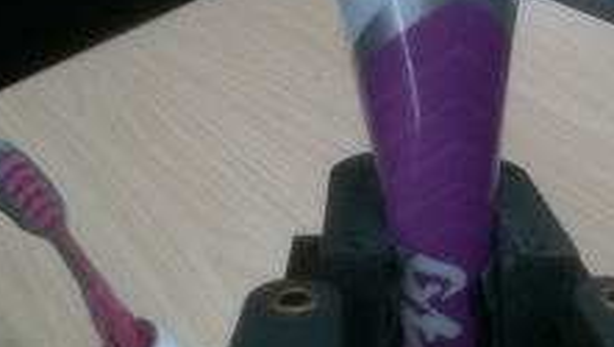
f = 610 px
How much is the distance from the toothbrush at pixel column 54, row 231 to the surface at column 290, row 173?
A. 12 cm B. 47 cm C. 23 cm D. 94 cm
C. 23 cm
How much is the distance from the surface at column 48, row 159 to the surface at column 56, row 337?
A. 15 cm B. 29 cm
A. 15 cm
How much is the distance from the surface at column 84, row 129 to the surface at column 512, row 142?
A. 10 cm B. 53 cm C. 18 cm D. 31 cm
D. 31 cm
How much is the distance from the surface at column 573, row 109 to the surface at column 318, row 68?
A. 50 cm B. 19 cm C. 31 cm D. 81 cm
B. 19 cm
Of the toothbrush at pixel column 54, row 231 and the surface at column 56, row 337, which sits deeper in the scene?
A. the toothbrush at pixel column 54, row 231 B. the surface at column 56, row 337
B. the surface at column 56, row 337
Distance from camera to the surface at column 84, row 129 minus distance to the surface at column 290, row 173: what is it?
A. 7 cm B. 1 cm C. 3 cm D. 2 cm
A. 7 cm
